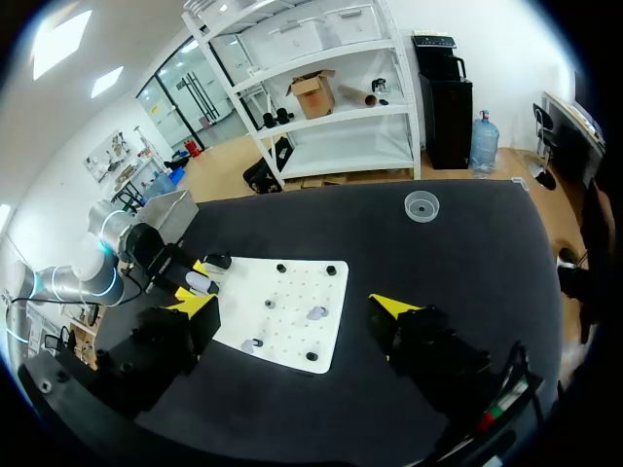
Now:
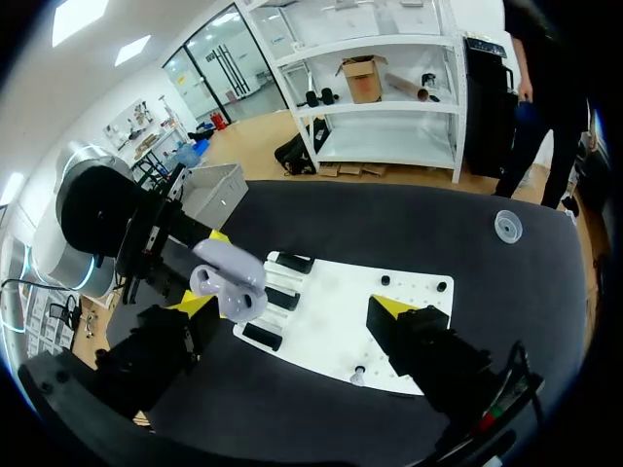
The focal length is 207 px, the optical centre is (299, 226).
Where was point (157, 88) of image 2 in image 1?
[132, 118]
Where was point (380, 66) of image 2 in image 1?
[330, 80]
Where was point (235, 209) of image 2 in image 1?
[187, 229]
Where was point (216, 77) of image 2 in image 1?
[187, 104]
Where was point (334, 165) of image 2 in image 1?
[298, 181]
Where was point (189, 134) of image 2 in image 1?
[165, 163]
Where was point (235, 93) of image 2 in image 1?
[206, 120]
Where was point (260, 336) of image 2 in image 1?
hidden
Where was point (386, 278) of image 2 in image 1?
[280, 267]
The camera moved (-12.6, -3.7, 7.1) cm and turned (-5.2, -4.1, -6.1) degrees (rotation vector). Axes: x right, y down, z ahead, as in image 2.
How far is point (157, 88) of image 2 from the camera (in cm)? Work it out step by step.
In image 1: (132, 118)
Lens distortion: too large to triangulate
Depth by eye: about 262.0 cm
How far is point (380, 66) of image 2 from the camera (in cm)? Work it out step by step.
In image 1: (330, 80)
Lens distortion: too large to triangulate
Depth by eye: about 109.3 cm
